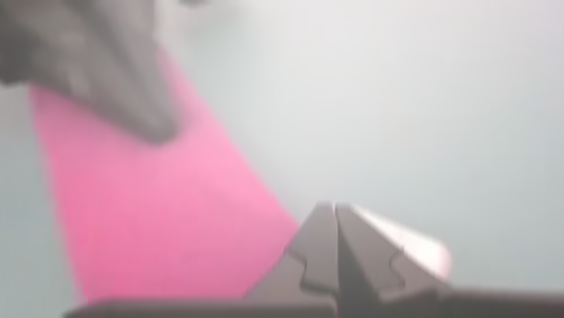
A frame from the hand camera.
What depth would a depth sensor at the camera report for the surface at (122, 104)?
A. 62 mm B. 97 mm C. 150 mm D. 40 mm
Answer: C. 150 mm
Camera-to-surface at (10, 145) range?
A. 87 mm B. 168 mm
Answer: B. 168 mm
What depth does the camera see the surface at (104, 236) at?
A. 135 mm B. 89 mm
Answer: A. 135 mm
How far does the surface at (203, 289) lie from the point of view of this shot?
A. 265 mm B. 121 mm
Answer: B. 121 mm
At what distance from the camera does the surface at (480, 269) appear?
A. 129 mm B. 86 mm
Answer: A. 129 mm
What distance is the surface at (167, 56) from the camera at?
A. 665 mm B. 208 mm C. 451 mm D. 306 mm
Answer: B. 208 mm
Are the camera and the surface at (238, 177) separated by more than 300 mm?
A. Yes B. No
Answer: B. No
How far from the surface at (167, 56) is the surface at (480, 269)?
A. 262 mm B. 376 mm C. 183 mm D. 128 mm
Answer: C. 183 mm
